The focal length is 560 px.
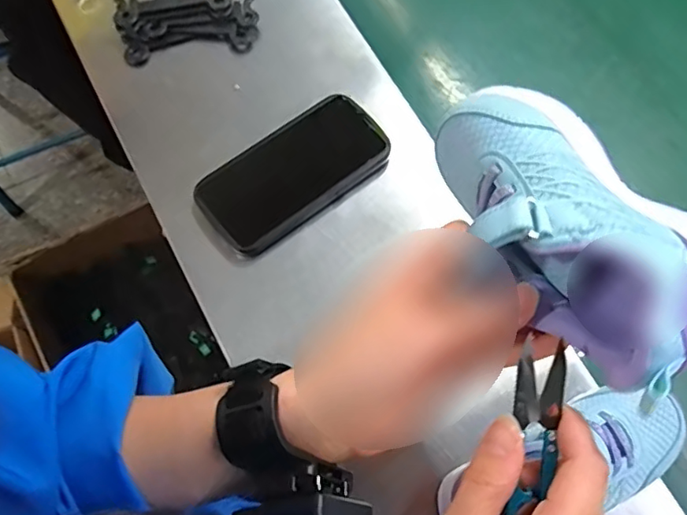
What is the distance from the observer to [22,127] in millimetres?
1380

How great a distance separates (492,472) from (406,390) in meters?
0.053

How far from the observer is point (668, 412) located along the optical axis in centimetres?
36.1

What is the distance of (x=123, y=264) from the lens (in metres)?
1.074

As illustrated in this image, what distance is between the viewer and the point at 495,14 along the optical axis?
0.571 meters

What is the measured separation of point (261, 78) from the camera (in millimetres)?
537

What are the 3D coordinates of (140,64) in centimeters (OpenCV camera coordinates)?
(-18.2, -17.2, 54.9)

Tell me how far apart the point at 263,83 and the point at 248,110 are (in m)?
0.034

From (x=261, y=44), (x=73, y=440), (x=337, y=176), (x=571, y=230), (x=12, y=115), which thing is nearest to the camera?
(x=571, y=230)

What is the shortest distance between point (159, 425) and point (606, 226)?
0.745ft

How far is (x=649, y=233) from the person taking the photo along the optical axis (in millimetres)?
218

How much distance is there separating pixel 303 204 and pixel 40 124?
1.122 m

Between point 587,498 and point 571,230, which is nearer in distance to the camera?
point 587,498

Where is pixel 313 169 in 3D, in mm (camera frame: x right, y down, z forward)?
(-23, -71, 485)

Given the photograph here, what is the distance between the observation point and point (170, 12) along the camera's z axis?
55.2cm

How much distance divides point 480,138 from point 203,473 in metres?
0.211

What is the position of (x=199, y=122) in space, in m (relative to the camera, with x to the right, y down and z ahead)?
(-0.121, -0.112, 0.506)

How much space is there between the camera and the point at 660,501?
371 millimetres

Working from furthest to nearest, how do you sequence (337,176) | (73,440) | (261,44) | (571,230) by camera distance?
(261,44)
(337,176)
(73,440)
(571,230)

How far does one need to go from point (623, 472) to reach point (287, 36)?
462 millimetres

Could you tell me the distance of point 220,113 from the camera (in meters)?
0.515
